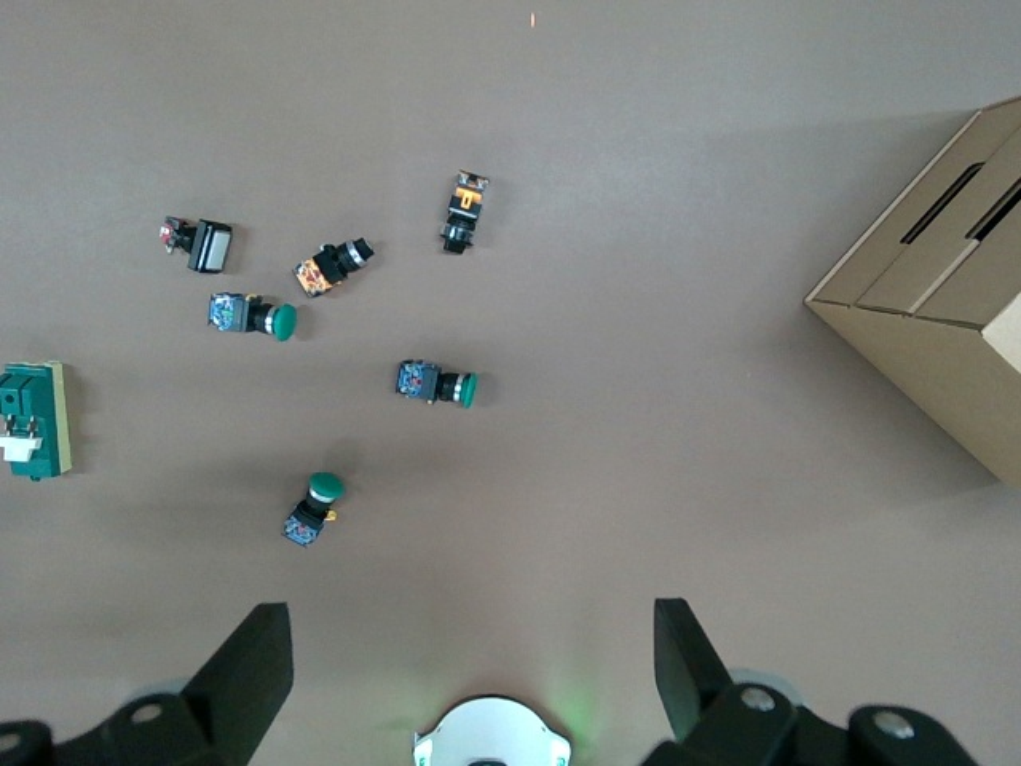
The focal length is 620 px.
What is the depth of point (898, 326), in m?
0.488
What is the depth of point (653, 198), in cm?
61.5
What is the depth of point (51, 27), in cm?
58.8
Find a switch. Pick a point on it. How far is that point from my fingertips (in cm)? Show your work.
Where the fingertips would meet: at (473, 610), depth: about 16.4 cm
Switch: at (31, 422), depth: about 62.8 cm
Forward = object depth - fingertip depth = 62.8 - 16.4 = 46.4 cm
Right of the fingertips: about -48.6 cm
Down from the fingertips: about -2.2 cm
Total distance = sqrt(forward^2 + right^2 + down^2) = sqrt(46.4^2 + (-48.6)^2 + (-2.2)^2) = 67.2 cm
